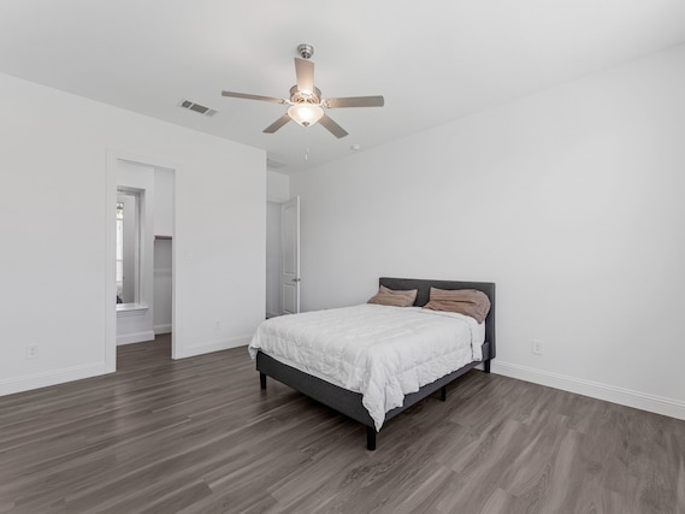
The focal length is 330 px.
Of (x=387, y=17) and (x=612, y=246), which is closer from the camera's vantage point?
(x=387, y=17)

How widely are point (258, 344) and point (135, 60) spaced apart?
2.69 metres

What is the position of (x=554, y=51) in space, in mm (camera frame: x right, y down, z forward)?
(1726, -1677, 2697)

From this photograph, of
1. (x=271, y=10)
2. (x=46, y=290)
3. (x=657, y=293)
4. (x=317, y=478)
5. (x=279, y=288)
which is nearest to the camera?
(x=317, y=478)

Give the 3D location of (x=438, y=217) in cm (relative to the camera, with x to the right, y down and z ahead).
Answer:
(120, -50, 415)

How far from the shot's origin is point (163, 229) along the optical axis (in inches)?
220

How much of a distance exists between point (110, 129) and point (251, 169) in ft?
5.75

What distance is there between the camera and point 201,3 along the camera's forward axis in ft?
7.27

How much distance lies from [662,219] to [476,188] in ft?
5.34

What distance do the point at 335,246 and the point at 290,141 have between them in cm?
179

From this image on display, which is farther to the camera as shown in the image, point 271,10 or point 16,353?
point 16,353

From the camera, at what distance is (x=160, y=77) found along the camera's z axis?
10.2 ft

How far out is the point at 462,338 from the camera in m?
3.04

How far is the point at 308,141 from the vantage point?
4.71m

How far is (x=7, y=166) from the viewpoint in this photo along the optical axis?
124 inches

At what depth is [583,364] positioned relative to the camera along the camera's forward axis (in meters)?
3.05

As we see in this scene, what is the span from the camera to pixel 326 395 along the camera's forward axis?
2.48 meters

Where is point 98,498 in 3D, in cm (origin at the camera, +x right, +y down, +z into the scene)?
(-127, 126, 176)

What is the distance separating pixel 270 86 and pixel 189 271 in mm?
2500

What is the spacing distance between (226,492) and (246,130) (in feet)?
12.9

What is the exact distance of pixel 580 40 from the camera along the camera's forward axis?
101 inches

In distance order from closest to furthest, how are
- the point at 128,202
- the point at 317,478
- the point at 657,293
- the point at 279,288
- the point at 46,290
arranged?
the point at 317,478 → the point at 657,293 → the point at 46,290 → the point at 128,202 → the point at 279,288
